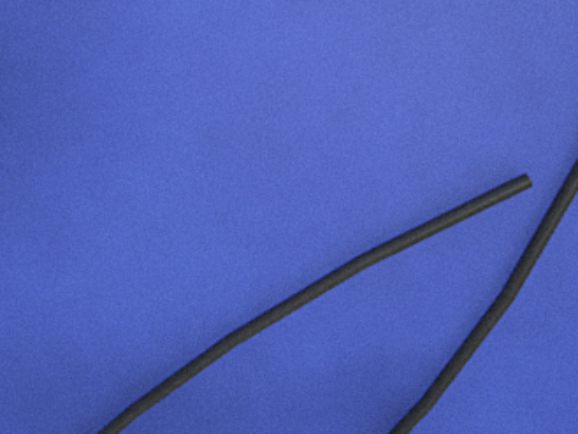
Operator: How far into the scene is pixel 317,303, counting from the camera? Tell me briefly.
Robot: Maybe 15.8 centimeters.
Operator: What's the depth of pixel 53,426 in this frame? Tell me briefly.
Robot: 16.1 centimeters or so.
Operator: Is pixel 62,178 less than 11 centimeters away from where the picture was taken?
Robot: No.
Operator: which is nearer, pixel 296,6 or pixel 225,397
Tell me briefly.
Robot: Pixel 296,6.
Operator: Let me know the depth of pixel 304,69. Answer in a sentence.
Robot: It's roughly 14.2 centimeters from the lens.
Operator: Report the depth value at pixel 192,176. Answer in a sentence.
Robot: Its depth is about 14.6 centimeters.
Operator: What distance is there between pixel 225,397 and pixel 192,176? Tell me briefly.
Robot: Looks like 6.1 centimeters.
